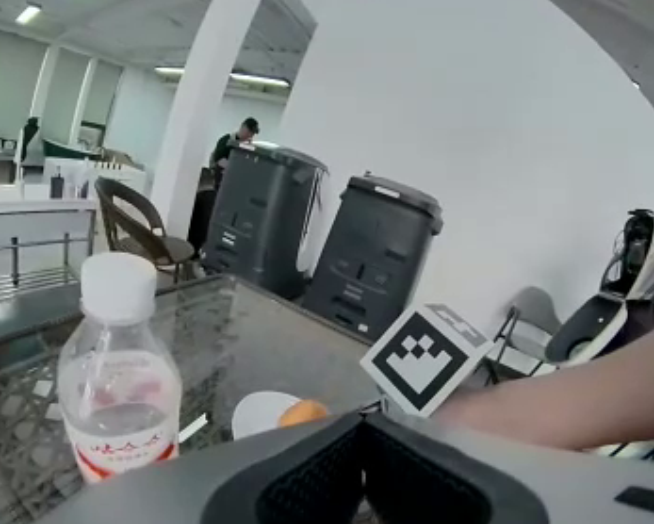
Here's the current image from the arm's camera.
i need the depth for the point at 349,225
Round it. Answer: Approximately 1.5 metres.
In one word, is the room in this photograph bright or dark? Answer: Bright
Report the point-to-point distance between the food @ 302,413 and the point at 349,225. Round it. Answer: Approximately 1.3 metres.
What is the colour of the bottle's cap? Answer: White
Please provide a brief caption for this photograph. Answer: Gripper at a table with a bottle
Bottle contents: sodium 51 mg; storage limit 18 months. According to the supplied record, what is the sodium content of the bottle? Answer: 51 mg
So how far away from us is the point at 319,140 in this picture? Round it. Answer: Approximately 2.2 metres.
